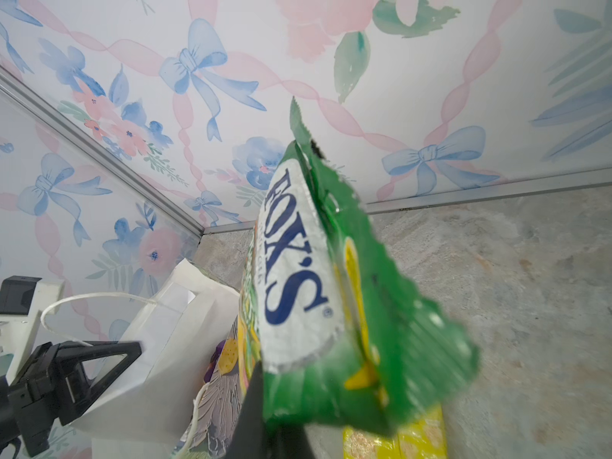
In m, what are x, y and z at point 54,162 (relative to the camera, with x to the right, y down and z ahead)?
(-0.590, -0.149, 0.528)

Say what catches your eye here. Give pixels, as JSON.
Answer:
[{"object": "thin cord handle", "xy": [93, 296]}]

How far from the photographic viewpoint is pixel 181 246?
796 millimetres

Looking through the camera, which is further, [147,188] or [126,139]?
[147,188]

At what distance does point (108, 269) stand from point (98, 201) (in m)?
0.168

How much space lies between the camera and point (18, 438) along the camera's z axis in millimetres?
219

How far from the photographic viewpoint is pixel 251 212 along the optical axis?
0.706 meters

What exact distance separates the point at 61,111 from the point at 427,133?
30.11 inches

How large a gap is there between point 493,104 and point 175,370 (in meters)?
0.541

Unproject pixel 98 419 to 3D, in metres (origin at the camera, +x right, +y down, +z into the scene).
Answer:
(-0.231, 0.199, 0.257)

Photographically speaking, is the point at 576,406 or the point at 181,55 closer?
the point at 576,406

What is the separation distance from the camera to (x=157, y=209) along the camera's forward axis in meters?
0.735

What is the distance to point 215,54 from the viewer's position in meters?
0.376

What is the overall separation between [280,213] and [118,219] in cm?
74.3

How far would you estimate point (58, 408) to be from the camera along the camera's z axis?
223 mm

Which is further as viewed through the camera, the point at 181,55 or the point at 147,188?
the point at 147,188

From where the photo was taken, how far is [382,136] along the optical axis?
0.444 metres

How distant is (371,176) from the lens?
0.516 meters
